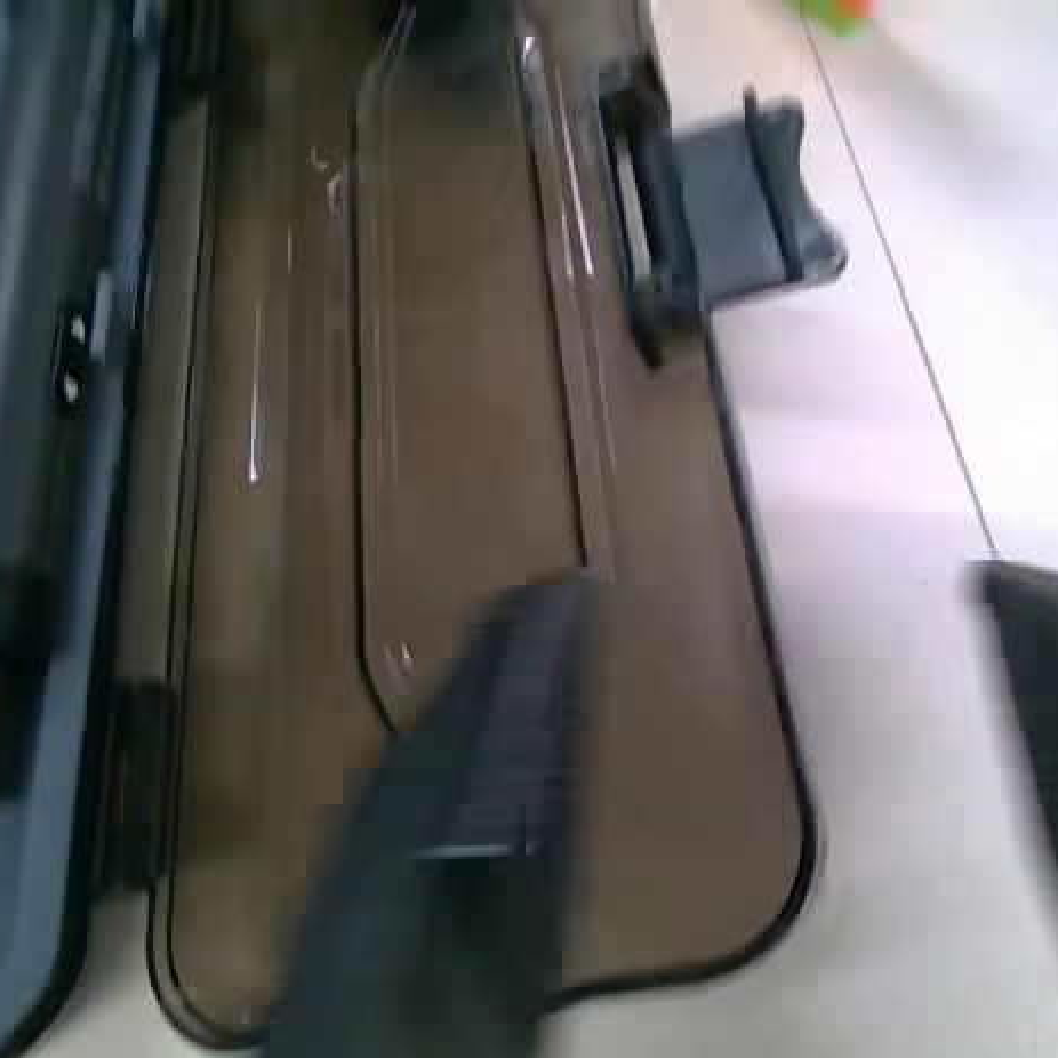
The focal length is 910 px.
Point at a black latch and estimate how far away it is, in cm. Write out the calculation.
Location: (140, 755)
Endpoints: (128, 890), (150, 683)
Size in the image = sqrt((150 - 128)**2 + (890 - 683)**2) = 208 px
Actual size ~ 2.9 cm
Depth = focal length * actual size / size in the image = 910 * 2.9 / 208 = 12.7 cm
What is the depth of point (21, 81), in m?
0.156
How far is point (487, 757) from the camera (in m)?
0.068
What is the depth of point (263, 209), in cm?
17.0
